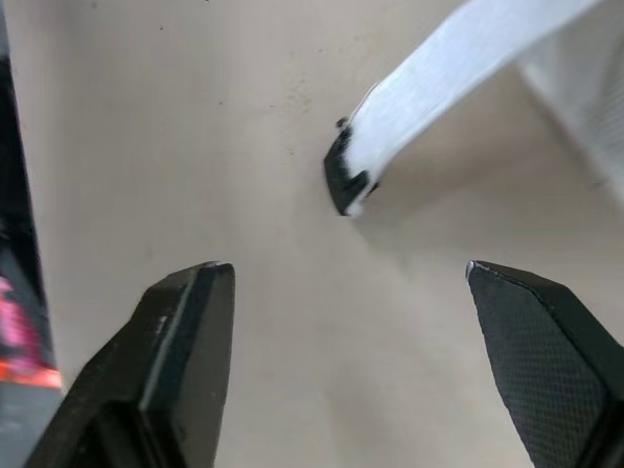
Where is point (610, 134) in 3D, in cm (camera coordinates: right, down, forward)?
(9.4, -3.1, 12.9)

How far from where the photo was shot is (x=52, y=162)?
6.30 inches

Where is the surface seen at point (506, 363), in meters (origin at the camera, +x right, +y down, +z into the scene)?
(0.040, 0.026, 0.084)

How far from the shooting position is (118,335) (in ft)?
0.205

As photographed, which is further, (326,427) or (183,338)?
(326,427)

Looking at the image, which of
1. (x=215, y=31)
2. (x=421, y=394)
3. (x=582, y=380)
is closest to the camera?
(x=582, y=380)

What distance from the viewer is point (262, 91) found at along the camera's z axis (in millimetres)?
151

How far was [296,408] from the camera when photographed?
0.124 m

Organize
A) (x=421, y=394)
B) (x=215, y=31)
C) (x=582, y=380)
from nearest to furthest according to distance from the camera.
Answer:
(x=582, y=380) → (x=421, y=394) → (x=215, y=31)

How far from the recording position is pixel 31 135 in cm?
16.4

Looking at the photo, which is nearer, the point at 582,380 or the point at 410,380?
the point at 582,380

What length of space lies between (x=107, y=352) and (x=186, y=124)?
11.2 cm

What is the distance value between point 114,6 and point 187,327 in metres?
0.162

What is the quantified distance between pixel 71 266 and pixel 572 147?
0.581 feet

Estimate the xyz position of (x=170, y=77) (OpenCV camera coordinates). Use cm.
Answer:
(-5.4, -6.0, 15.9)

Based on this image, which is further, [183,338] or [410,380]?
[410,380]

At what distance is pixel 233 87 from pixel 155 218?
0.185 ft

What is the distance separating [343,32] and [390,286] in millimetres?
93

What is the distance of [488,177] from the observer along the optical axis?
13.0 centimetres

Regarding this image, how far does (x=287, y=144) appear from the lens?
0.145m

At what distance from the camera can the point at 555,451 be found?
67 mm

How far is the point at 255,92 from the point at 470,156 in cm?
7.9

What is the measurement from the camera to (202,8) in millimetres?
162
